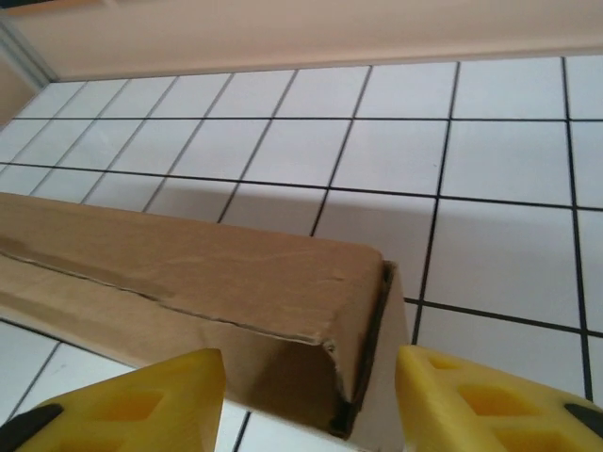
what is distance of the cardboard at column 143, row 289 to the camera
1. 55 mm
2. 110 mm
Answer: 2. 110 mm
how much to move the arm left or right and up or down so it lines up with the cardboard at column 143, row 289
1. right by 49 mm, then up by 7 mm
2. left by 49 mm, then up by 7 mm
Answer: 2. left by 49 mm, then up by 7 mm
